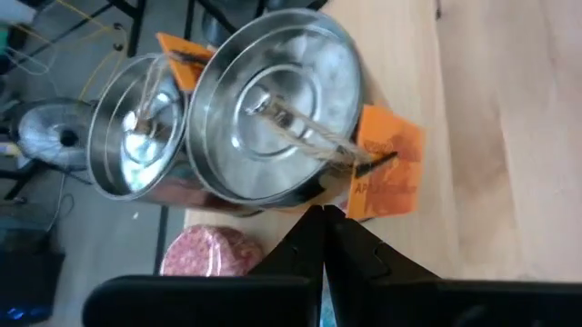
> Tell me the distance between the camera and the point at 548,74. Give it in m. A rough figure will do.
approximately 0.3 m
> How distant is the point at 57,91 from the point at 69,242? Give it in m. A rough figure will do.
approximately 1.7 m
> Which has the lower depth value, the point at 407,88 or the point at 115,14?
the point at 407,88
